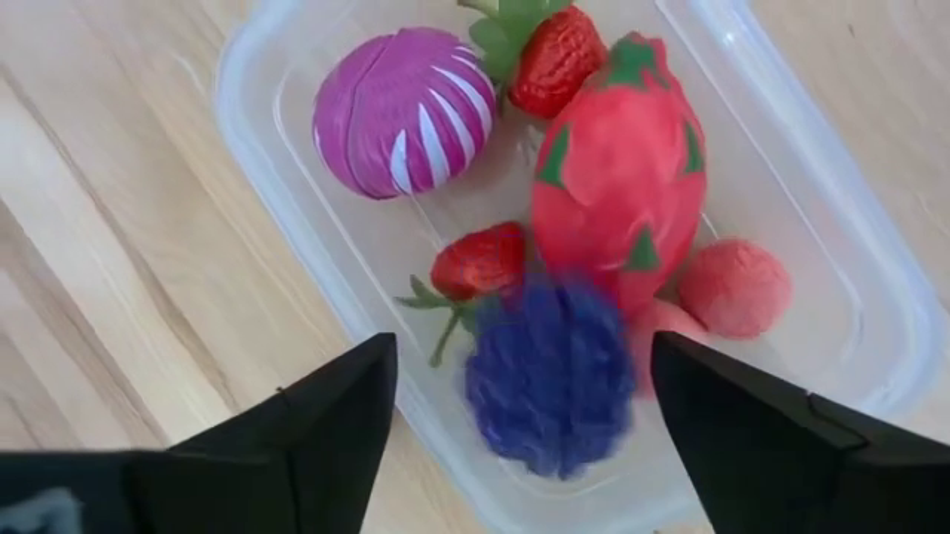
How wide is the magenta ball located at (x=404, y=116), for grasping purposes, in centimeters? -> 5.1 cm
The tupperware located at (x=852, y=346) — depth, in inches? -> 6.0 in
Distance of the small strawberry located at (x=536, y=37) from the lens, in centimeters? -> 13.3 cm
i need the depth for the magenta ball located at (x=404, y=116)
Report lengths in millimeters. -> 126 mm
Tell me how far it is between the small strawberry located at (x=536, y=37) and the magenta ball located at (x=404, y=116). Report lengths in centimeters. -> 4.4 cm
